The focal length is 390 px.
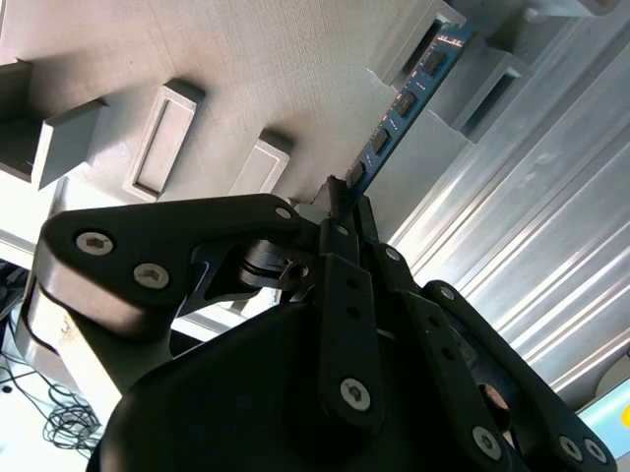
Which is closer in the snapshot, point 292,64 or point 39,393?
point 292,64

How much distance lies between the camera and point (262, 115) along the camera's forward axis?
0.606 ft

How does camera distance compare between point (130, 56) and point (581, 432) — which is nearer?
point (581, 432)

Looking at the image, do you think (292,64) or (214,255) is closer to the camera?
(214,255)

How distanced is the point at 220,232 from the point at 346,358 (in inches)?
1.77

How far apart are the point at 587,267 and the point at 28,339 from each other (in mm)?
274

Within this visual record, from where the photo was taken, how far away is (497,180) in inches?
8.13

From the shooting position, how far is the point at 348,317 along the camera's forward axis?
84mm

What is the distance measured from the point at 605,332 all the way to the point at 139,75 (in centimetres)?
32.2

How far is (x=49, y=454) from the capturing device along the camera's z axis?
1.612 m

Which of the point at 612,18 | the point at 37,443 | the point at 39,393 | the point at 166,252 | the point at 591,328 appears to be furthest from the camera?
the point at 37,443

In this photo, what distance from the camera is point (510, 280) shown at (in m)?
0.241

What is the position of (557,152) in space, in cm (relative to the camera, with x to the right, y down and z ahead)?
(12.5, -4.1, 19.9)

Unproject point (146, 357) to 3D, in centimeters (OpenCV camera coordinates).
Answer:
(-3.1, 2.3, 7.2)

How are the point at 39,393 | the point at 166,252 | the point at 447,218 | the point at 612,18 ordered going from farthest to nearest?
the point at 39,393, the point at 447,218, the point at 612,18, the point at 166,252

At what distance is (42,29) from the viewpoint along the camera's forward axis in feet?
0.547

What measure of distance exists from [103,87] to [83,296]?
145 mm

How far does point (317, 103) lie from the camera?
0.595 feet

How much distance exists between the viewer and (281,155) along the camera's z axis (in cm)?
18.3

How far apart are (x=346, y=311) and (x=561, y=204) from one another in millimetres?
185

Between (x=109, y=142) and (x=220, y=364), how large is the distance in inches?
6.54

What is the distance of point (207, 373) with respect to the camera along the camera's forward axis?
0.065 metres

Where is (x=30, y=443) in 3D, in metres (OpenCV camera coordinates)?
(-1.157, 0.861, 1.573)
